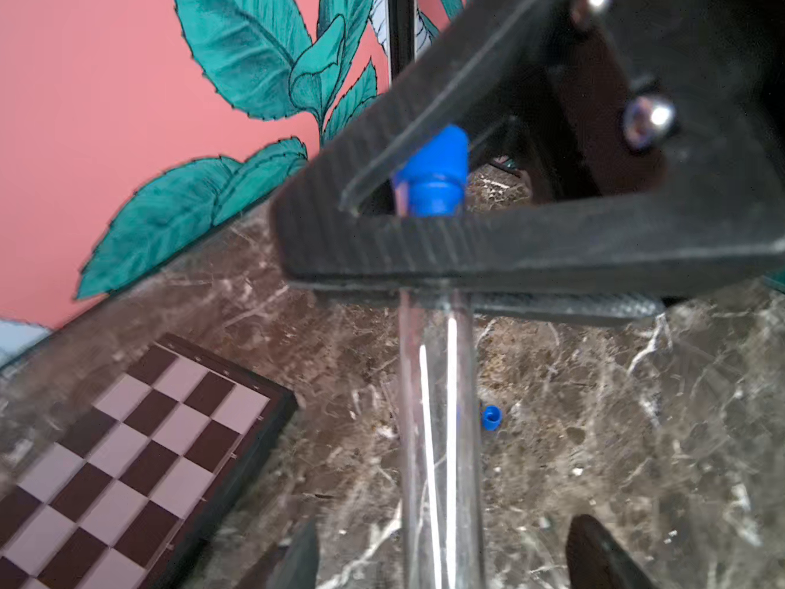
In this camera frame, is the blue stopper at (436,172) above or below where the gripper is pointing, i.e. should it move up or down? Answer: Up.
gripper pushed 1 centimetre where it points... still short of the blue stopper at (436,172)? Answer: Yep.
